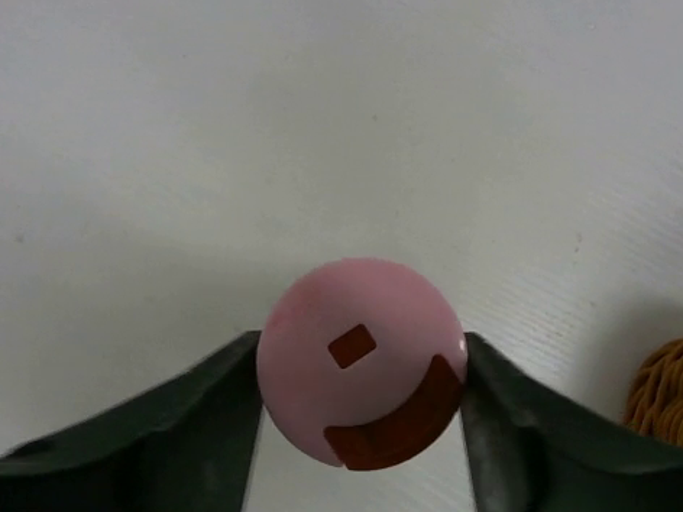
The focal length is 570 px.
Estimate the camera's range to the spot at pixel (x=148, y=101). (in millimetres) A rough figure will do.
248 millimetres
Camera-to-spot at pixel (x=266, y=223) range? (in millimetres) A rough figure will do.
238 millimetres
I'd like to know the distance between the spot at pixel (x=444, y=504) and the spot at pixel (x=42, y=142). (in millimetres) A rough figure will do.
224 millimetres
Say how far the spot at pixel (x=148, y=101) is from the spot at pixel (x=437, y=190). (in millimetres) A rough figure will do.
129 millimetres
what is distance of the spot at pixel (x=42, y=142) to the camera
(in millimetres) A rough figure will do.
248 millimetres
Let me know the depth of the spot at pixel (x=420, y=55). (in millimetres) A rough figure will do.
246 millimetres
